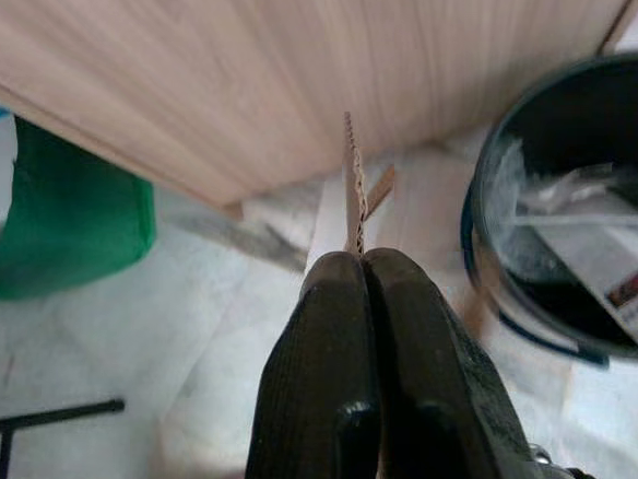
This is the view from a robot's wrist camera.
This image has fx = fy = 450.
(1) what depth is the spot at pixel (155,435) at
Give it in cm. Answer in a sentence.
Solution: Measured from the camera, the spot at pixel (155,435) is 79.7 centimetres away.
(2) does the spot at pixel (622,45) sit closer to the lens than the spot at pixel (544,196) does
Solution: no
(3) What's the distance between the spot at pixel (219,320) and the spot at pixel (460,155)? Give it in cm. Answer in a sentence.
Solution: The direct distance between the spot at pixel (219,320) and the spot at pixel (460,155) works out to 49.6 centimetres.
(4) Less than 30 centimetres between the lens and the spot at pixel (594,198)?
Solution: no
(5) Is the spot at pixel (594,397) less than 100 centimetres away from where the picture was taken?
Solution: yes
